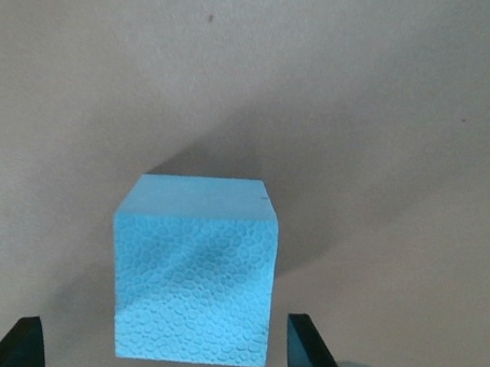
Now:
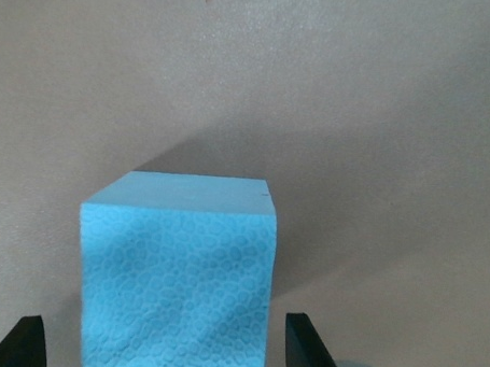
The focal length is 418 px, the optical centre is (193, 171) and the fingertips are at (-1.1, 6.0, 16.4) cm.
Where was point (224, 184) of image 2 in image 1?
[228, 187]
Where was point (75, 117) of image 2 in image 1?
[90, 126]
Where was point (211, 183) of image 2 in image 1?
[216, 185]
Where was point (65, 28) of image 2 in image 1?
[79, 45]
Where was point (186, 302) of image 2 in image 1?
[202, 292]
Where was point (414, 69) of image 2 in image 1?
[390, 83]
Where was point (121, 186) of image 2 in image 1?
[140, 192]
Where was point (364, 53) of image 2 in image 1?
[348, 69]
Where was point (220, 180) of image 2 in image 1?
[223, 182]
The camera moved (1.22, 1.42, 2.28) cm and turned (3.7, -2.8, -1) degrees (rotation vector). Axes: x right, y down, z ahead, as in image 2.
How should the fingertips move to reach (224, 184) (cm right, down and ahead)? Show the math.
Same point in image 1: (228, 187)
Lens distortion: small
With the camera's turn undone = (228, 187) rotated by (-3.7, 2.8, 1) degrees = (248, 215)
Disparity in y = 215 − 184 = 31 px
Pixels from centre = 215 − 171 = 44 px
Depth = (focal length × move down − pixels from centre × move ahead) ÷ disparity = (418 × 1.42 − 44 × 2.28) ÷ 31 = (593.56 − 100.32) ÷ 31 = 493.24 ÷ 31 = 15.9 cm
Right of the camera = (x − centre x) × depth ÷ focal length = (224 − 193) × 15.9 ÷ 418 = 1.2 cm
Down from the camera = (y − centre y) × depth ÷ focal length = (184 − 171) × 15.9 ÷ 418 = 0.5 cm
From the fingertips = (right, down, depth) − fingertips = (1.2, 0.5, 15.9) − (-1.1, 6.0, 16.4) = (2.3, -5.5, -0.5) cm
Between the fingers? no
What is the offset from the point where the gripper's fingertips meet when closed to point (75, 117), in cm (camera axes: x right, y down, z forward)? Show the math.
Same point in image 1: (90, 126)
Lens distortion: small
With the camera's turn undone = (90, 126) rotated by (-3.7, 2.8, 1) degrees = (112, 152)
Disparity in x = 112 − 75 = 37 px
Pixels from centre = 112 − 193 = -81 px
Depth = (focal length × move right − pixels from centre × move ahead) ÷ disparity = (418 × 1.22 − (-81) × 2.28) ÷ 37 = (509.96 − (-184.68)) ÷ 37 = 694.64 ÷ 37 = 18.8 cm
Right of the camera = (x − centre x) × depth ÷ focal length = (75 − 193) × 18.8 ÷ 418 = -5.3 cm
Down from the camera = (y − centre y) × depth ÷ focal length = (117 − 171) × 18.8 ÷ 418 = -2.4 cm
From the fingertips = (right, down, depth) − fingertips = (-5.3, -2.4, 18.8) − (-1.1, 6.0, 16.4) = (-4.2, -8.4, 2.4) cm
Between the fingers? no
